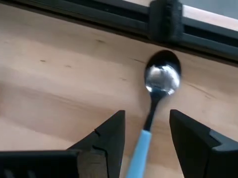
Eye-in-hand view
Q: Where does the black frame rail at pixel (x=219, y=42) sit, left or right, with respect to the gripper? Tell me briefly.
A: Right for the black frame rail at pixel (x=219, y=42).
Q: Say the move that gets the fingers lined up with the blue-handled spoon at pixel (x=160, y=79). Tell me briefly.
A: Roughly 0.4 in to the right and 0.7 in up.
Q: how far forward must the claw go to be level with the black frame rail at pixel (x=219, y=42)
Tell me briefly.
A: Something like 1.3 in.
Q: In the image, to point at the black frame rail at pixel (x=219, y=42), up or down for the end effector? Answer in a sentence.
A: The answer is up.
